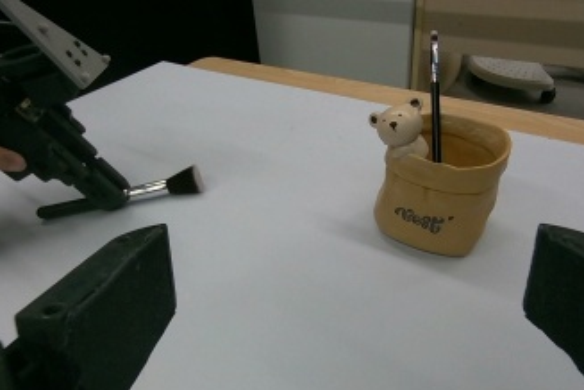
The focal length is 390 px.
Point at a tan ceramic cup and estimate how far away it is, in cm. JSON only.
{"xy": [436, 195], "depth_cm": 24.2}
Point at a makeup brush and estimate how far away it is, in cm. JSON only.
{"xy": [184, 183], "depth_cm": 35.3}
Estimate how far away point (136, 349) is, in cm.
7.4
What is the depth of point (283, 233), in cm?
30.8
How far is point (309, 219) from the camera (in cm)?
31.9
